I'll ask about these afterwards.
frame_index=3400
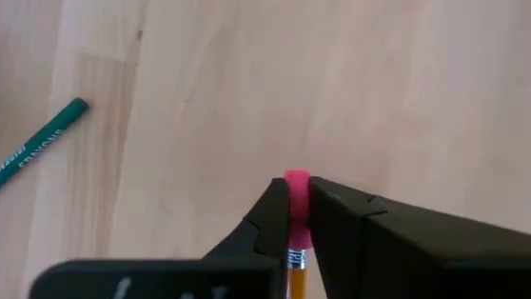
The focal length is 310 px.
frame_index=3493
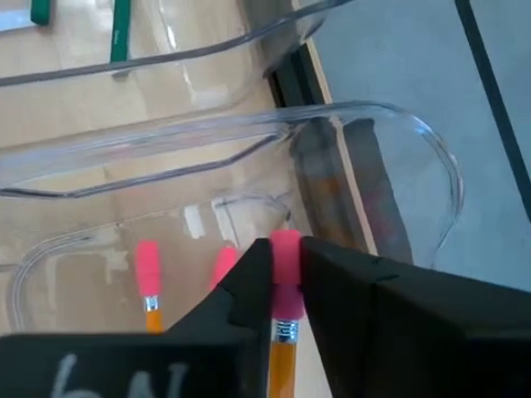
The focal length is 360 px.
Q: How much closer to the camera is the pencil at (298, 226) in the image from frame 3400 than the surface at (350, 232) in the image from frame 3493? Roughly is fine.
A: 4 inches
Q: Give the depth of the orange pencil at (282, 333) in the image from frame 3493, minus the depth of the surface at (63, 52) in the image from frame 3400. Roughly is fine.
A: -3 inches
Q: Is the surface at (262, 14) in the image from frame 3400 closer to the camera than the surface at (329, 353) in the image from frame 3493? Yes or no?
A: no
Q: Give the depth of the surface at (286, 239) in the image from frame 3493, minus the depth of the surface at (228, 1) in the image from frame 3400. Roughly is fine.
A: -2 inches
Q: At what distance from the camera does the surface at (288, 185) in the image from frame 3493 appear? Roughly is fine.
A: approx. 8 inches
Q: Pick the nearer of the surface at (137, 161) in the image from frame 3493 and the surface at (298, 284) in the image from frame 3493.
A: the surface at (298, 284) in the image from frame 3493
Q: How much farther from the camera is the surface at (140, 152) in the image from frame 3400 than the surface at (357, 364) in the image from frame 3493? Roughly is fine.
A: 4 inches
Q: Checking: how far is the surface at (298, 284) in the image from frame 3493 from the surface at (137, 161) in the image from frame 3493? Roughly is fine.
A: approx. 5 inches
